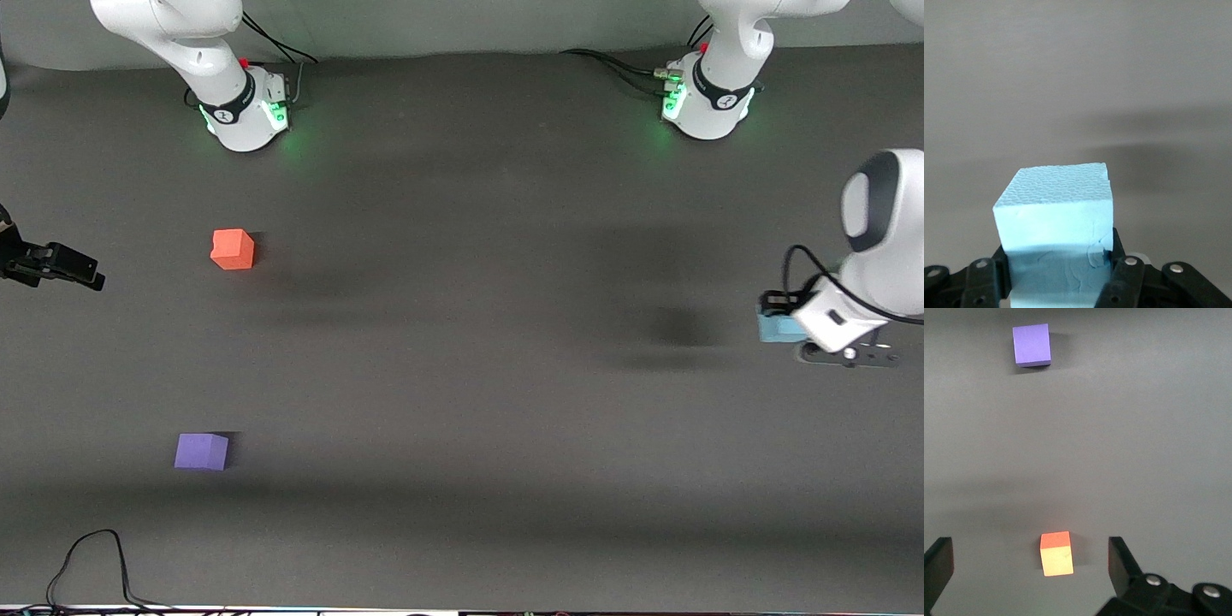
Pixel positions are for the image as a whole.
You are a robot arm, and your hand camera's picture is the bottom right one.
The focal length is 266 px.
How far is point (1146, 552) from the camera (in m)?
0.579
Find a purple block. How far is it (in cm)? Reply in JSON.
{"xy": [1032, 343], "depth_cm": 44.7}
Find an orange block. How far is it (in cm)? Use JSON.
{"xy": [1056, 555], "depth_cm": 53.2}
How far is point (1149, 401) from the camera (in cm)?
51.5
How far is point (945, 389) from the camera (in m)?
0.525
